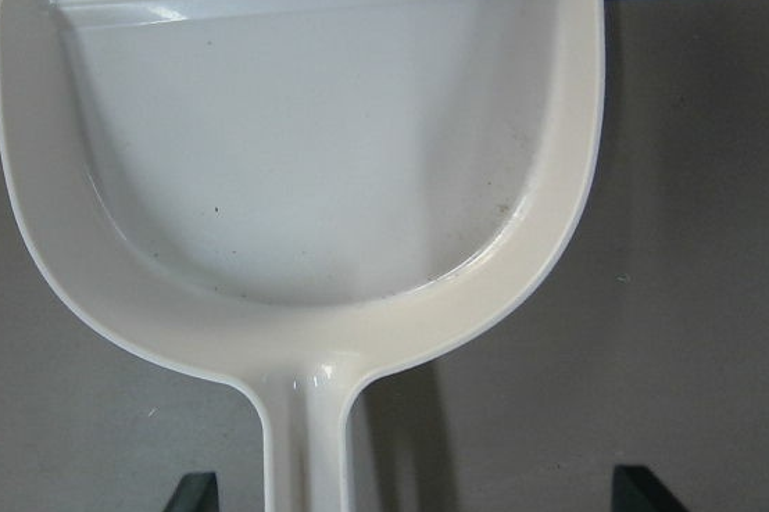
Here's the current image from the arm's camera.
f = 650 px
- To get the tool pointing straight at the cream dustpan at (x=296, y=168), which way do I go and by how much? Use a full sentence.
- Getting the TCP in line with the cream dustpan at (x=296, y=168) takes 0.040 m to the left and 0.080 m up.
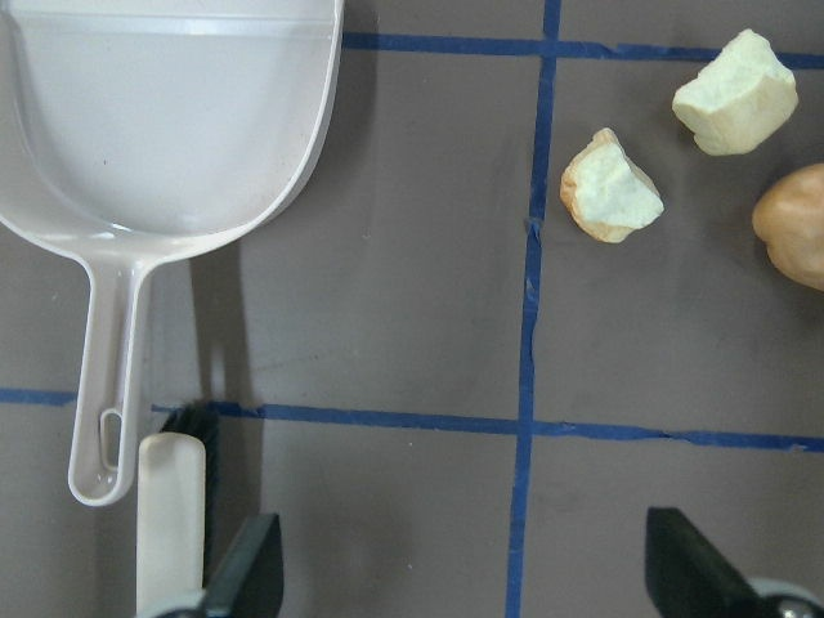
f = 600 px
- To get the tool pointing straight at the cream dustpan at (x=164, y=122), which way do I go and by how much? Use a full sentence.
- Getting the TCP in line with the cream dustpan at (x=164, y=122) takes 0.172 m to the left and 0.151 m up.
